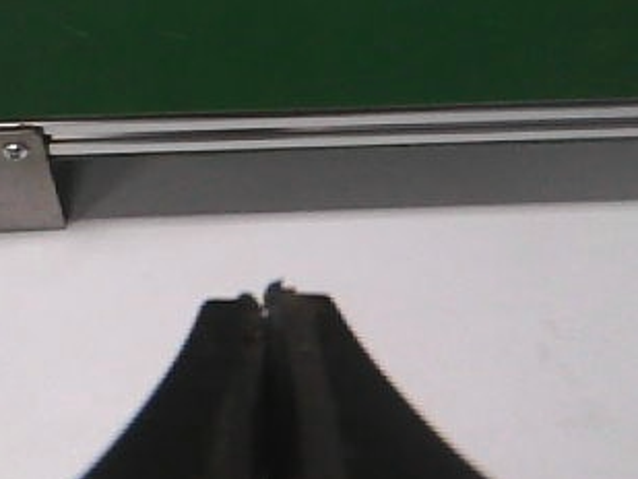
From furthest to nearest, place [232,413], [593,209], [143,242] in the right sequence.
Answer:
[593,209] > [143,242] > [232,413]

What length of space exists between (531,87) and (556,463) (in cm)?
12.3

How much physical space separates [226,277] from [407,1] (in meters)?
0.115

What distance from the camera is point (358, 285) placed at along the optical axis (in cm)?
36.6

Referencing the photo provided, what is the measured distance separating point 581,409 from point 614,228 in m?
0.071

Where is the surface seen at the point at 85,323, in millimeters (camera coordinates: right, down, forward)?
(-80, 29, 350)

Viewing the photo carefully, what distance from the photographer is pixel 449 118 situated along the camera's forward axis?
0.316 meters

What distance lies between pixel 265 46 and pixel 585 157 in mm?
146

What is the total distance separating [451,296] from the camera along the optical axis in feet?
1.207

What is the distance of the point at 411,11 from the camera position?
1.081ft

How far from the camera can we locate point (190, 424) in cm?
8.3

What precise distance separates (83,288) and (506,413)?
150 millimetres

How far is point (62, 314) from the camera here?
1.147 feet

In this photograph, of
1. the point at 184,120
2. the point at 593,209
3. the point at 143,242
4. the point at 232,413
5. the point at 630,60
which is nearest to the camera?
the point at 232,413

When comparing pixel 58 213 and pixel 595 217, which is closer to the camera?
pixel 58 213

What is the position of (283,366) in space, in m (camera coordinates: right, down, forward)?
(-0.003, 0.012, 0.096)

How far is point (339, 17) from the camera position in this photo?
326mm

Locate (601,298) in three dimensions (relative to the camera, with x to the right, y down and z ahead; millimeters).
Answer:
(100, 20, 373)

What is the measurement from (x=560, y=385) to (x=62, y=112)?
0.622 feet

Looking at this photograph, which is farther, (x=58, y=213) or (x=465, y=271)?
(x=465, y=271)

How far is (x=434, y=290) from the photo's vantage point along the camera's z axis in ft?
1.209

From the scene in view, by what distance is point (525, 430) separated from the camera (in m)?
0.350

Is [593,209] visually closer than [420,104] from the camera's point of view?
No
